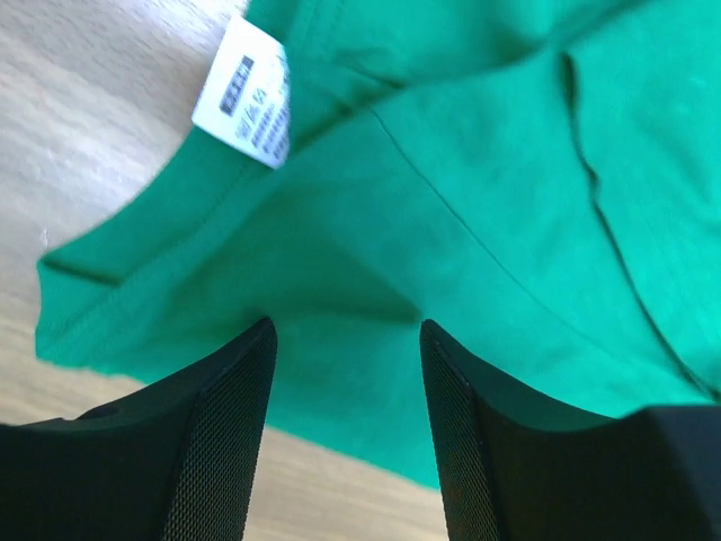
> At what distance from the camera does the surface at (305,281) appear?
~5.9 inches
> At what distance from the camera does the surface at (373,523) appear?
~8.6 inches
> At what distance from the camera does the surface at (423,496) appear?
~8.6 inches
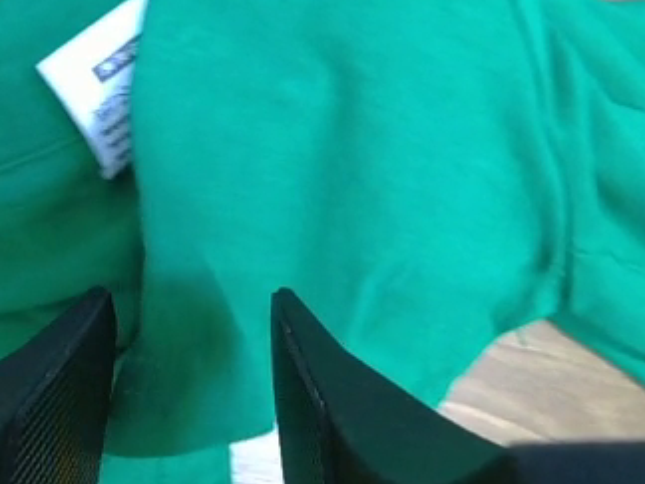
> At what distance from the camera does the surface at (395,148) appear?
~7.7 inches
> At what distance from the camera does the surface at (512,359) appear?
~11.4 inches
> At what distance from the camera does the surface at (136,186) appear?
~6.5 inches
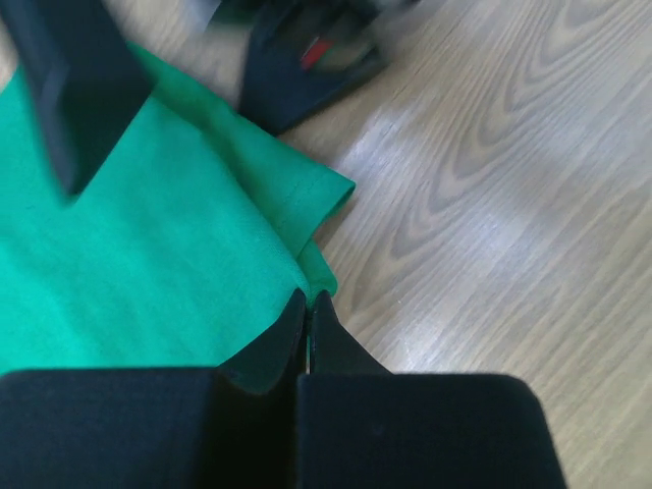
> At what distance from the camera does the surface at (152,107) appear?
~7.8 inches
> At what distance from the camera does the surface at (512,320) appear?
~8.0 inches
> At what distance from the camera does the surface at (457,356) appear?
~8.2 inches
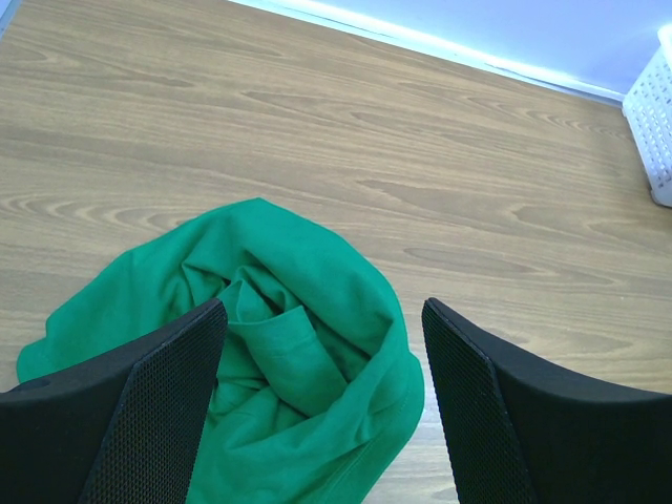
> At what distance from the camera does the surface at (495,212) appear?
~18.4 inches
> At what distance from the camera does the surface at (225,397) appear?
~10.4 inches
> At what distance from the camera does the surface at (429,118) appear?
~19.8 inches
